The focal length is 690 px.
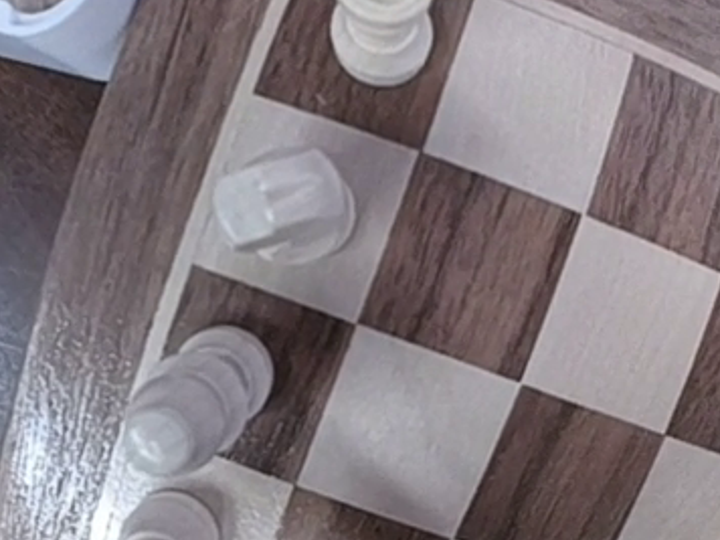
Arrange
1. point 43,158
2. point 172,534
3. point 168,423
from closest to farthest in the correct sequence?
1. point 168,423
2. point 172,534
3. point 43,158

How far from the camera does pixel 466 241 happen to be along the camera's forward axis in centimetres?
11.3

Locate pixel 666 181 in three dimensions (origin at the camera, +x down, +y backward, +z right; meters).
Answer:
(-0.016, -0.112, 0.054)

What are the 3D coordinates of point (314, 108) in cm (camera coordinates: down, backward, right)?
(-2.7, -11.3, -0.7)

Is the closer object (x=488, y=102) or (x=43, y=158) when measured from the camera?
(x=488, y=102)

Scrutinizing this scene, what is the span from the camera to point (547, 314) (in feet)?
0.373

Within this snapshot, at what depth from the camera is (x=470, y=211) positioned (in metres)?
0.113

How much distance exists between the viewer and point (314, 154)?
80 millimetres

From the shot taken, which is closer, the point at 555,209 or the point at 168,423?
the point at 168,423

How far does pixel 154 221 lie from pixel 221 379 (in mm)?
37

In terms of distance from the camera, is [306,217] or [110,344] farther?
[110,344]

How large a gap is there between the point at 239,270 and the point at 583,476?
0.071 meters

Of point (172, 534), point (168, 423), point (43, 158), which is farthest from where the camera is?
point (43, 158)

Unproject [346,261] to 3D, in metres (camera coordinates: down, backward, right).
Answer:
(-0.001, -0.114, -0.002)

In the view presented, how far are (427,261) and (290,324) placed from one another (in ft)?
0.083

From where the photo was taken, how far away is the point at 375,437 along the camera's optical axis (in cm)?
11.5

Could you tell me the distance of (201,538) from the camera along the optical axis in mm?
108

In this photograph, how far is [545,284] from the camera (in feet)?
0.372

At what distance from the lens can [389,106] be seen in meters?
0.113

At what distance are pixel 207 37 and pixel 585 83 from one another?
0.216 ft

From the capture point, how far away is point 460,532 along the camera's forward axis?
11.6 cm

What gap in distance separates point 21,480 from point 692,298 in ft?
0.427

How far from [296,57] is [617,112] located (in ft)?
0.185
